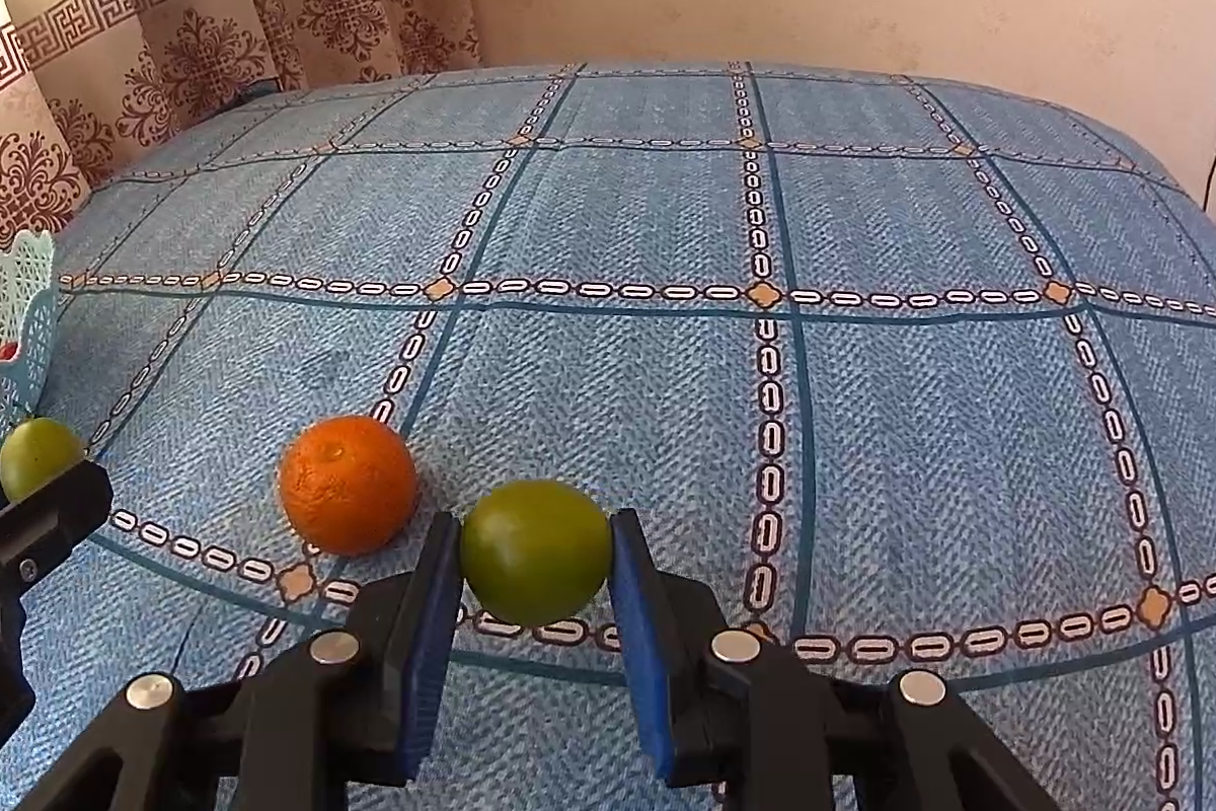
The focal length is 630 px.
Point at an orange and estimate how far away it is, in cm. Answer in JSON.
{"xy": [346, 476], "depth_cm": 15.6}
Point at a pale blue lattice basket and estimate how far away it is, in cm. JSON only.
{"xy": [13, 289], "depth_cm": 27.0}
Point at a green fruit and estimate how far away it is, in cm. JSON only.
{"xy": [537, 544], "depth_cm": 11.0}
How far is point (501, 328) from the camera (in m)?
0.228
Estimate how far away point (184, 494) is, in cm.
19.2
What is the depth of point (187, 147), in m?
0.448
